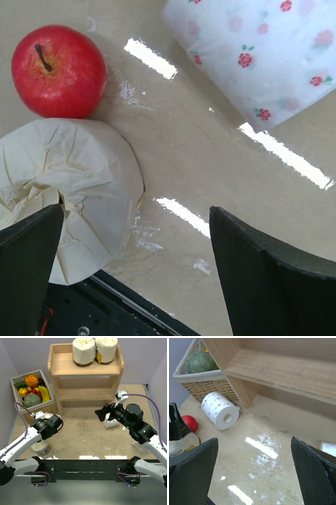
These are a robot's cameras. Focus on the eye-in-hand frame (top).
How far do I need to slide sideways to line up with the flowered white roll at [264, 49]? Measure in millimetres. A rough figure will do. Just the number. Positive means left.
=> -80
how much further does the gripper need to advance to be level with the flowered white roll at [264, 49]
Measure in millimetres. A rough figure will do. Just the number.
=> 86
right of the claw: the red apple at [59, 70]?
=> No
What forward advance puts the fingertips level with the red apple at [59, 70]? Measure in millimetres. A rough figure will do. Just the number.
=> 117
